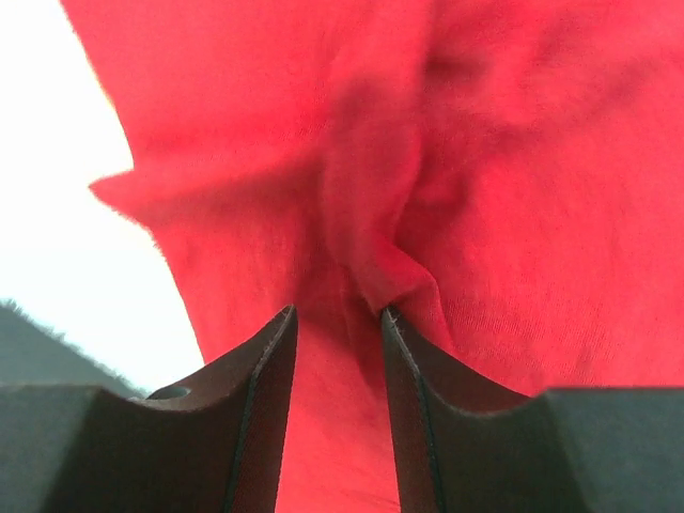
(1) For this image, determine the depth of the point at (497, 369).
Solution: 5.6 in
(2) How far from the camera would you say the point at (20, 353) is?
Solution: 9.2 in
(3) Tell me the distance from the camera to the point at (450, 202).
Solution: 5.0 in
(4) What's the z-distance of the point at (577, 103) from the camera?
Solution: 4.2 in
